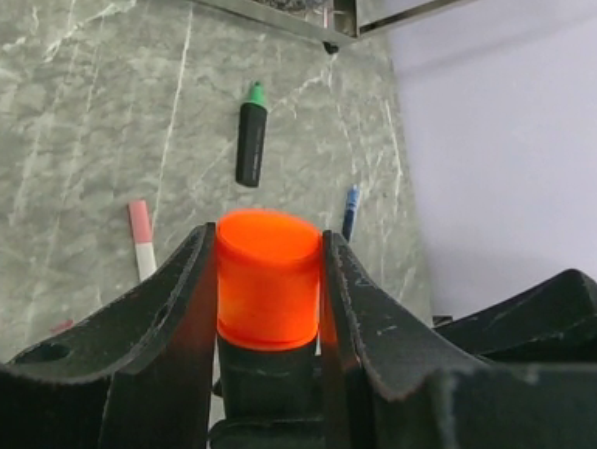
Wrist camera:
From the lens, the spot at column 259, row 368 is about 17.0 cm away.
From the spot at column 317, row 156 to the spot at column 244, row 356 it is 49.0 cm.
The estimated distance from the spot at column 196, row 92 to the spot at column 531, row 112 is 47.9 cm.
A string stretched from the spot at column 284, row 120 to the spot at column 259, row 368 would measure 45.5 cm.
